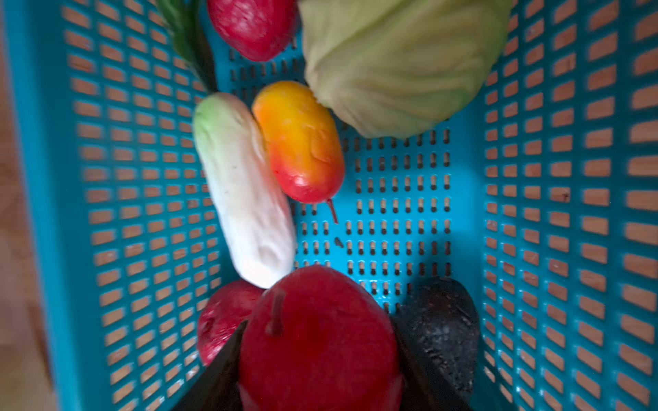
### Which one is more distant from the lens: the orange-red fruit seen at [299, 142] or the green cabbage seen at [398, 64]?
the orange-red fruit

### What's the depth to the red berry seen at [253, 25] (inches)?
5 inches

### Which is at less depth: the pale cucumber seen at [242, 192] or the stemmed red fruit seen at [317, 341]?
the stemmed red fruit

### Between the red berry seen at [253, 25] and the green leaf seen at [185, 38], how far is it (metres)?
0.04 metres

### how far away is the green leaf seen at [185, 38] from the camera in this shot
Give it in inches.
5 inches

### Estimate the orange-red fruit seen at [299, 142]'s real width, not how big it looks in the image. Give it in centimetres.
5 centimetres

